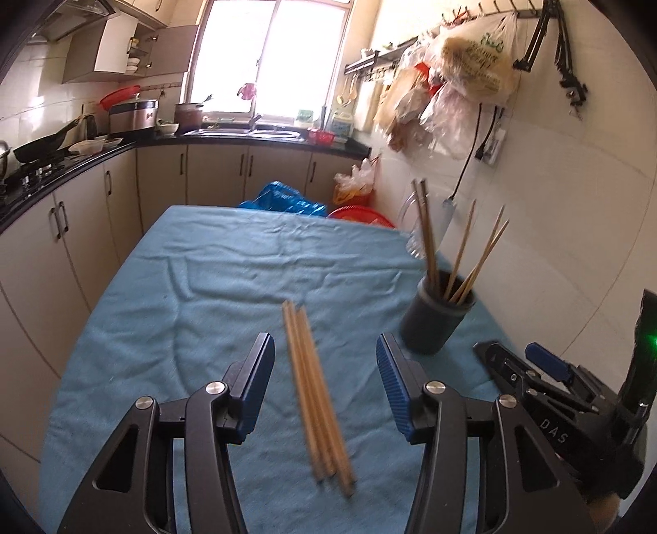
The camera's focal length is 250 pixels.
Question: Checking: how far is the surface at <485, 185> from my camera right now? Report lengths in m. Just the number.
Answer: 0.593

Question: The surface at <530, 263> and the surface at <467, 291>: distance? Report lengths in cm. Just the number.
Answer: 33.7

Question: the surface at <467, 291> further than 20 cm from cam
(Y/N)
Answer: Y.

